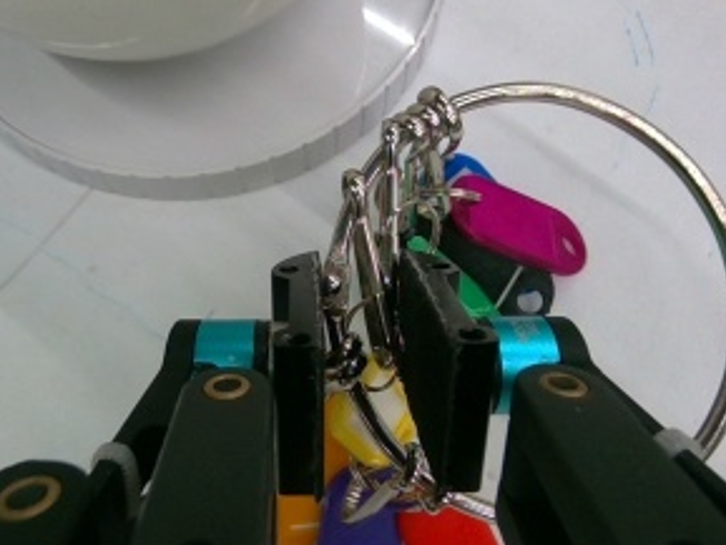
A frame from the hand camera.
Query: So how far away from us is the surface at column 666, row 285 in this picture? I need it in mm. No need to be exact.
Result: 169 millimetres
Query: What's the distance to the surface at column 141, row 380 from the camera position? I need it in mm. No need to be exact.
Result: 147 millimetres
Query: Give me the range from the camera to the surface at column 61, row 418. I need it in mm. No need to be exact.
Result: 143 millimetres
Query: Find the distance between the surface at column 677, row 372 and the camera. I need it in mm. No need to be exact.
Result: 162 millimetres
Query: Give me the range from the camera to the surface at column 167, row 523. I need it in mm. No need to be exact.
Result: 47 millimetres
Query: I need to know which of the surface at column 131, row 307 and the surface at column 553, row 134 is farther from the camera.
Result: the surface at column 553, row 134
